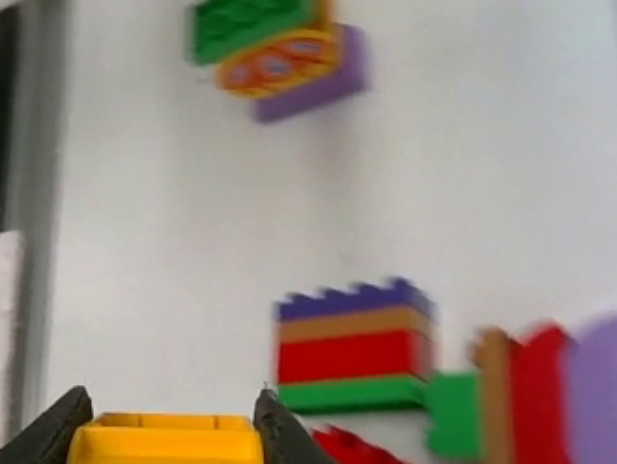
Compute the depth of the point at [401, 105] in camera coordinates. In m, please.
roughly 0.381 metres
Is distance camera to the point at [503, 72] smaller than 0.76 metres?
yes
please estimate depth for the point at [249, 43]
In m, please.
roughly 0.354 metres
Looking at this photo, what's the depth of the point at [475, 96], in m?
roughly 0.364 metres
How far into the scene is the point at [453, 216], counting from the camera, in m?
roughly 0.347 metres
What distance separates the point at [260, 268] from the camera, in m?
roughly 0.386 metres
From where this photo was taken, how far away is the point at [320, 14], in m?
roughly 0.353 metres
